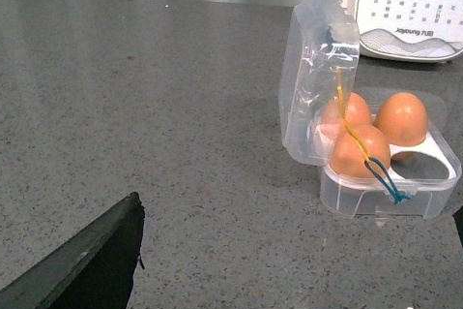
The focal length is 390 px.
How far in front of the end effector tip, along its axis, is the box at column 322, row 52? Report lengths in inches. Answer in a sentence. The forward distance from the fingertips along the tool axis to the box at column 322, row 52 is 5.4 in.
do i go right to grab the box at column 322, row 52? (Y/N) Y.
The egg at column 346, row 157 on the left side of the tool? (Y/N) N.
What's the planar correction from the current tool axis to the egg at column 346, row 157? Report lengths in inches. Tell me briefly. The gripper should go 1.8 in right and 3.1 in down.
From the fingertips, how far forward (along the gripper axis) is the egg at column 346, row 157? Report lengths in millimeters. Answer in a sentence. The forward distance from the fingertips along the tool axis to the egg at column 346, row 157 is 138 mm.
